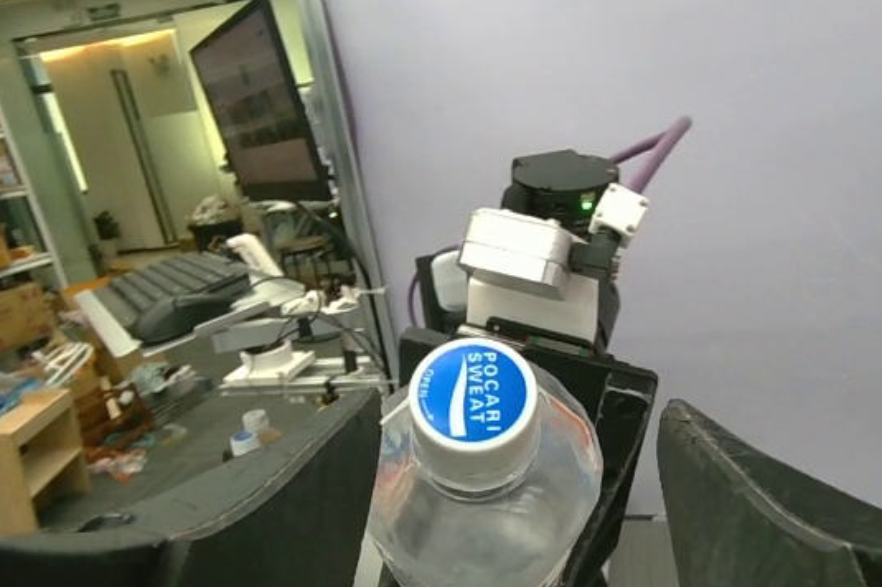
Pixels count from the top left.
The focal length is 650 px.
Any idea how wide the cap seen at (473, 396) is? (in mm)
A gripper closing on the cap seen at (473, 396) needs an opening of about 28 mm.

